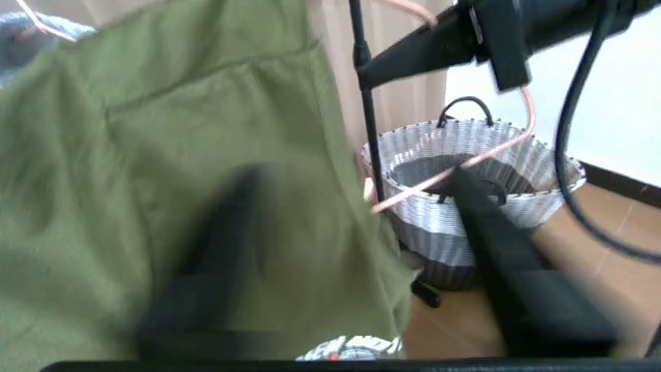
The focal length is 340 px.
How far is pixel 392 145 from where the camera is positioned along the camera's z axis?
1.070 metres

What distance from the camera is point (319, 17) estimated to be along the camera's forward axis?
809 mm

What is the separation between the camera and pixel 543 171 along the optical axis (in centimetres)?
95.2

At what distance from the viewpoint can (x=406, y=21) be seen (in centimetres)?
96.5

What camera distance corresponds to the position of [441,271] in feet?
3.631

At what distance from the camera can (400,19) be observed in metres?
0.946

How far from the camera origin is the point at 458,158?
1.056m

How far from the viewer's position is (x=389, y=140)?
1063mm

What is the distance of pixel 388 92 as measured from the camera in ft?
3.517
